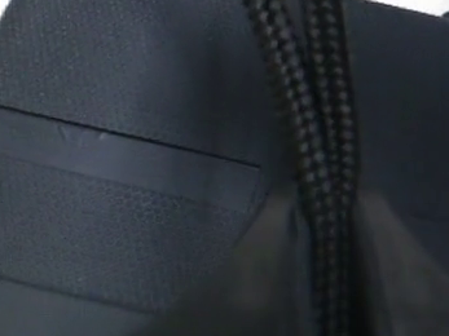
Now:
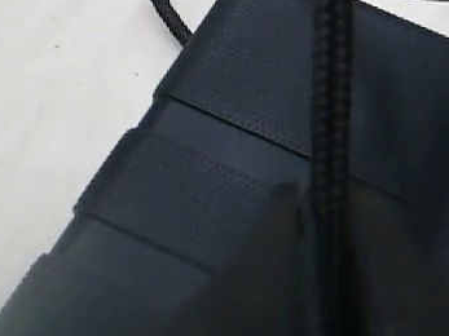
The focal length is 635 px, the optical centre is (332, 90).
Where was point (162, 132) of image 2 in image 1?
out of view
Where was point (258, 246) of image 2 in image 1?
on the gripper
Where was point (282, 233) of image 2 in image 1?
on the gripper
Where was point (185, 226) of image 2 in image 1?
[11, 244]
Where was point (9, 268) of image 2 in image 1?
out of view
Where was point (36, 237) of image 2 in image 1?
out of view
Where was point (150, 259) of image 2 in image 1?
out of view
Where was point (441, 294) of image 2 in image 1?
on the gripper
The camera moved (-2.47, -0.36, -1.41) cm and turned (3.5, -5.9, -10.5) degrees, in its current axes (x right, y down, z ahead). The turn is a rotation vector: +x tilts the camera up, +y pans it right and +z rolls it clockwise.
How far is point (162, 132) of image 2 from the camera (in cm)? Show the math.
Same point in image 1: out of view, so can't triangulate
Estimated depth ≈ 17.2 cm
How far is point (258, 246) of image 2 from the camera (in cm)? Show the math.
Same point in image 1: it moves with the camera, so can't triangulate
Estimated depth ≈ 9.0 cm
